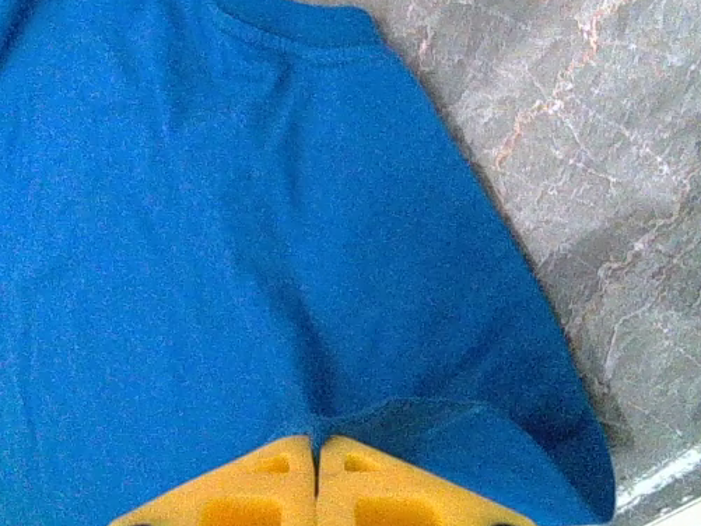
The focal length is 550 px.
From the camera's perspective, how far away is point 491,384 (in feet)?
0.695

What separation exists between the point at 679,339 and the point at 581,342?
0.029 m

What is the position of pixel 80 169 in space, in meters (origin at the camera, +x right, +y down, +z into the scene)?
(-0.172, -0.059, 0.337)

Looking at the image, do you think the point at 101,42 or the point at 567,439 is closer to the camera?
the point at 567,439

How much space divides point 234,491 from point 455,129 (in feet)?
0.544

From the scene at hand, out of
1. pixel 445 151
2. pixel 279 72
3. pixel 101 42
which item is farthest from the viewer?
pixel 101 42

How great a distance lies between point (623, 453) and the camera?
19.6cm

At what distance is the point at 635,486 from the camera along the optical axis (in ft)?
0.642

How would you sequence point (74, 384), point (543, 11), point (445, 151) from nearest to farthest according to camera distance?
point (543, 11)
point (445, 151)
point (74, 384)

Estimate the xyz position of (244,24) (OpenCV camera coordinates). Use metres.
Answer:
(-0.048, -0.106, 0.240)

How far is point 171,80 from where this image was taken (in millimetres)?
273

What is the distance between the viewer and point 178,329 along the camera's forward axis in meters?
0.310

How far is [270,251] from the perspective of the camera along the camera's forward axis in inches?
10.25

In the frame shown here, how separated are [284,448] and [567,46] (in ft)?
0.525

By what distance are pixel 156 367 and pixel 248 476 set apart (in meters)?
0.277

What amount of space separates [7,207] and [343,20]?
322 millimetres

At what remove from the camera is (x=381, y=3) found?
212mm

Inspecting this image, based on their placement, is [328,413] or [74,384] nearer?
[328,413]

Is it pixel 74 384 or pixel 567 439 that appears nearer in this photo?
pixel 567 439

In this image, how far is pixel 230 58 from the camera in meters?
0.250

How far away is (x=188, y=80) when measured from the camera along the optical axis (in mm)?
269

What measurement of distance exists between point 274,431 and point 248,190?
0.123 metres

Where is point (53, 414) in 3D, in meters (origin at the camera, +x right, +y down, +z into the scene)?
(-0.236, 0.121, 0.420)
